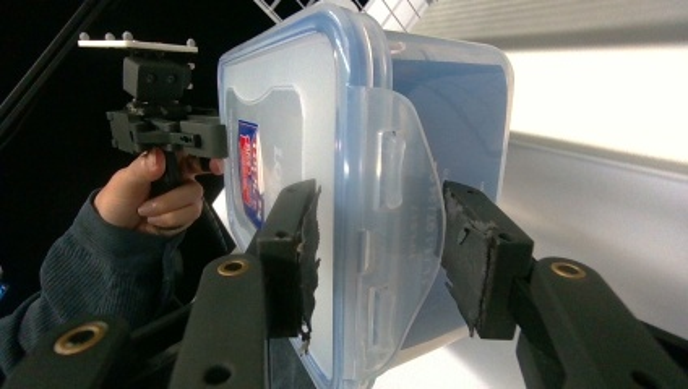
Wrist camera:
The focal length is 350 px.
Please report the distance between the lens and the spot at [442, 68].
0.106 meters
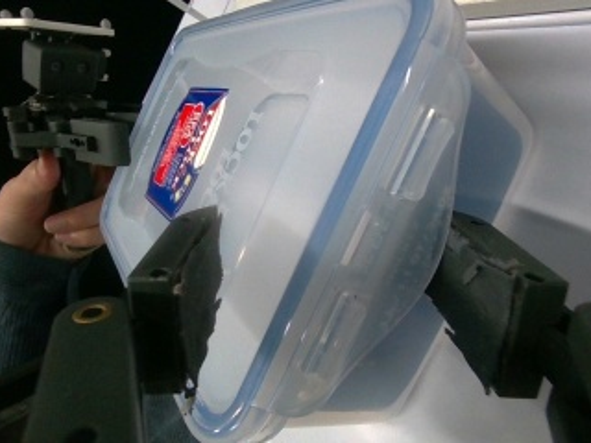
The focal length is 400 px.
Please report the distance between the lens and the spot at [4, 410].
0.066 meters
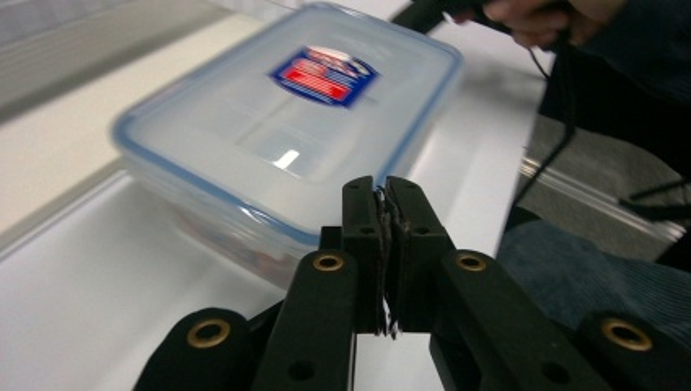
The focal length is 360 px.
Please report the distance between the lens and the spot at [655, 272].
0.283 meters
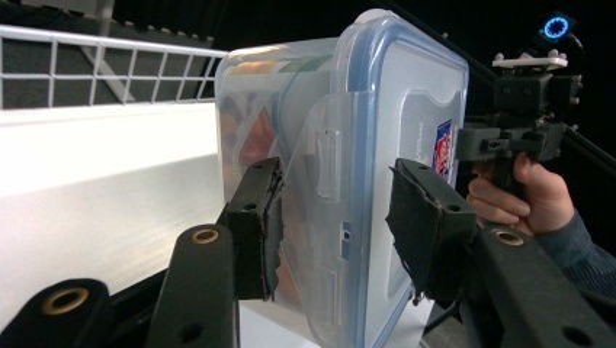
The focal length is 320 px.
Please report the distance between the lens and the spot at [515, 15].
0.959 meters
